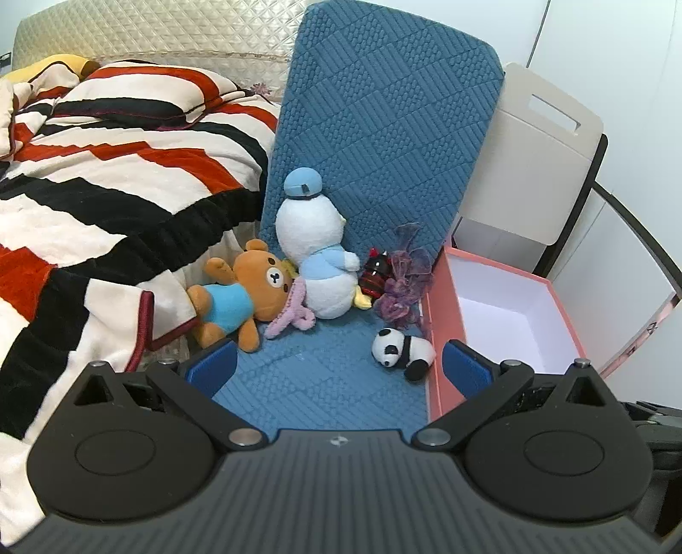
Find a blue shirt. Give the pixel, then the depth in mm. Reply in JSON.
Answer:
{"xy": [243, 294], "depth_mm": 492}

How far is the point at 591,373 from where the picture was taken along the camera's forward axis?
0.074 meters

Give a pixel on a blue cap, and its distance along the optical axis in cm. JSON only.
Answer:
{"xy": [303, 183], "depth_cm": 54.5}

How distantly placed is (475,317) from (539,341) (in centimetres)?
18.8

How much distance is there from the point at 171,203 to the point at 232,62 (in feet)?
2.777

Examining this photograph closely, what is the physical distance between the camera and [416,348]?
50.8 cm

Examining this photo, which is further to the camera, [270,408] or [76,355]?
[270,408]

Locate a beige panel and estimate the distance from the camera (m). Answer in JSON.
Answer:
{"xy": [533, 171], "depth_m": 0.543}

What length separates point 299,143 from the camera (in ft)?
1.833

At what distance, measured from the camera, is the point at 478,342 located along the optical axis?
610 mm

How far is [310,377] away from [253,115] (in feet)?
2.466

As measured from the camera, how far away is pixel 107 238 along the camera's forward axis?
34.4 centimetres

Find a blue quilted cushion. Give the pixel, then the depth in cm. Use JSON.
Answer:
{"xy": [324, 384], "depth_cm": 47.6}

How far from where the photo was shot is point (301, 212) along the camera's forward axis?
1.803ft

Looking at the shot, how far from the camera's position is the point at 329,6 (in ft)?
1.307

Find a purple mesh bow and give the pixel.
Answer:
(405, 286)

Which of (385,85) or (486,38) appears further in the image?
(486,38)

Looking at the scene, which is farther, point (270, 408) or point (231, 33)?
point (231, 33)

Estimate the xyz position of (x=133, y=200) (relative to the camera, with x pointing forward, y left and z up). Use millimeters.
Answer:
(421, 332, 117)

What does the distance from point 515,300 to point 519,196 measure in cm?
24.9

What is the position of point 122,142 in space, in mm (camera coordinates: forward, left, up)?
(551, 498, 300)

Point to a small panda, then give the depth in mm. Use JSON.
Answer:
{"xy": [403, 352], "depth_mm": 508}

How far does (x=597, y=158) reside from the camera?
1.598 feet
